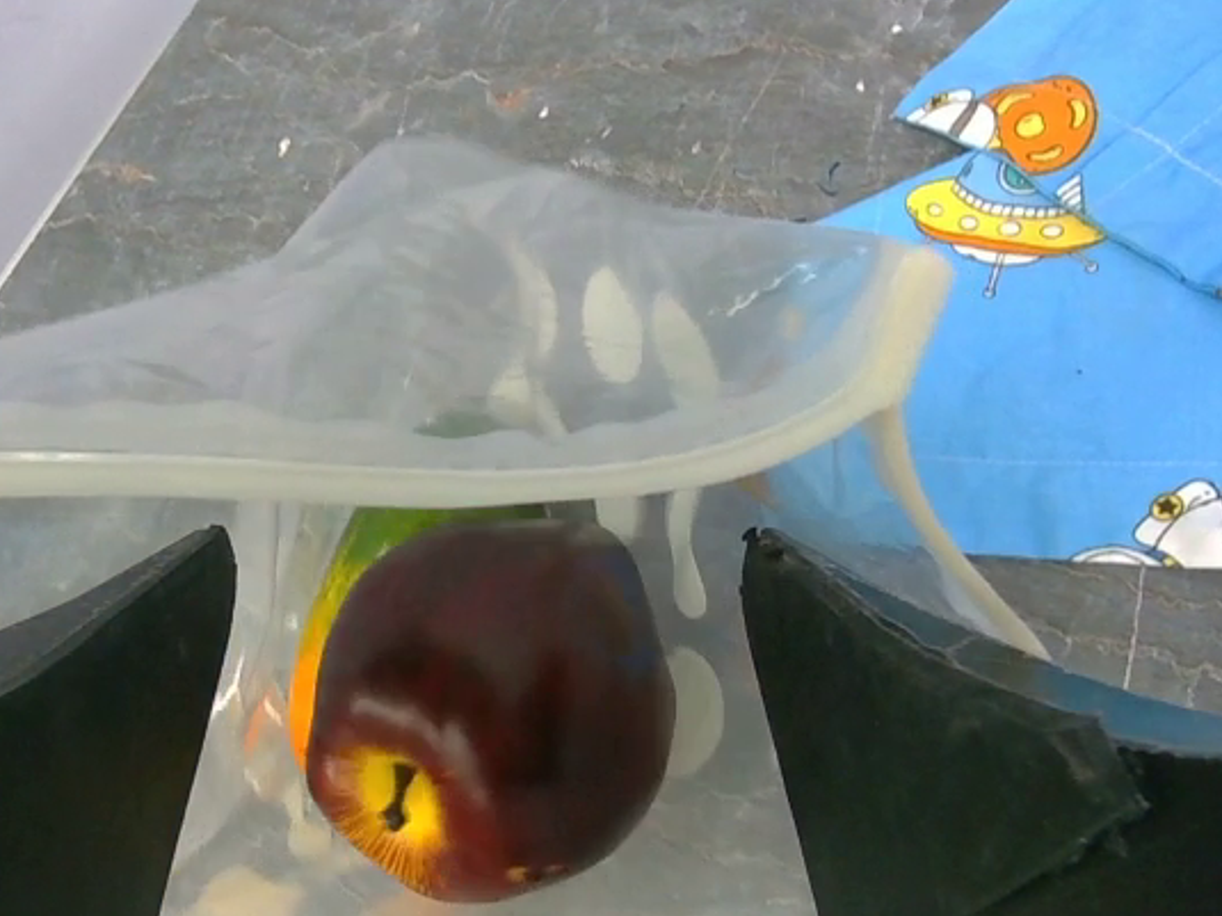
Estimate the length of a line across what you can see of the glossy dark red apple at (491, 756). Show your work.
Real span ≈ 6.8 cm
Edges: (491, 524), (491, 898)
Span in the image = 898 − 524 = 374 px
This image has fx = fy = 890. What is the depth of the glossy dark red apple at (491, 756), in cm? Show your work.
Distance = focal length × real span ÷ span in the image = 890 × 6.8 ÷ 374 = 16.2 cm
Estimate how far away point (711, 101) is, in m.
0.33
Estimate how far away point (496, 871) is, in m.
0.15
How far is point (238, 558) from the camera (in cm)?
35.0
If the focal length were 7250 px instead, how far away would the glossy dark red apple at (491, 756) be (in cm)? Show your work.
Distance = focal length × real span ÷ span in the image = 7250 × 6.8 ÷ 374 = 131.8 cm
